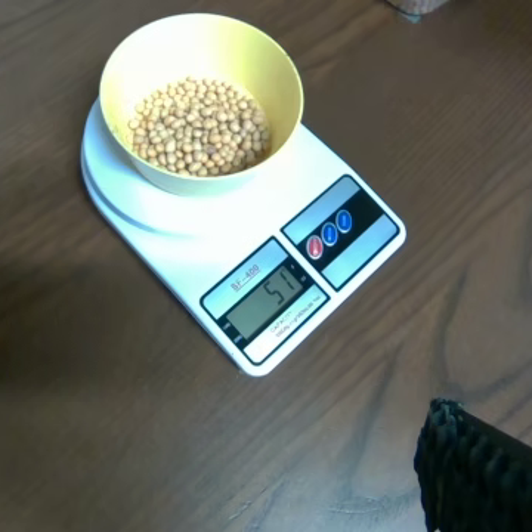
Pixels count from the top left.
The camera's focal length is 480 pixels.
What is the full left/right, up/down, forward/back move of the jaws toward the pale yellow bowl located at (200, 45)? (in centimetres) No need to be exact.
Looks like 0 cm right, 6 cm up and 27 cm forward.
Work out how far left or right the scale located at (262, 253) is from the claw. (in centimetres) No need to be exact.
4 cm right, approximately.
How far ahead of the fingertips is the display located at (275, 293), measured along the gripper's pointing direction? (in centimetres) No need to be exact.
Roughly 20 cm.
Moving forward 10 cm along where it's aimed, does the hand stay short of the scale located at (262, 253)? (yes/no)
Yes.
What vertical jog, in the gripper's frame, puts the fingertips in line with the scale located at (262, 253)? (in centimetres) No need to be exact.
The gripper's vertical error to the scale located at (262, 253), expressed in its own frame, is 6 cm down.
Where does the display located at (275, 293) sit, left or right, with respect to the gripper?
Looks like right.
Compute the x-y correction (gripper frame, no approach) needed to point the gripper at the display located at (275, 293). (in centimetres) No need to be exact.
The in-plane displacement from the gripper axis to the display located at (275, 293) amounts to 5 cm right and 8 cm down.
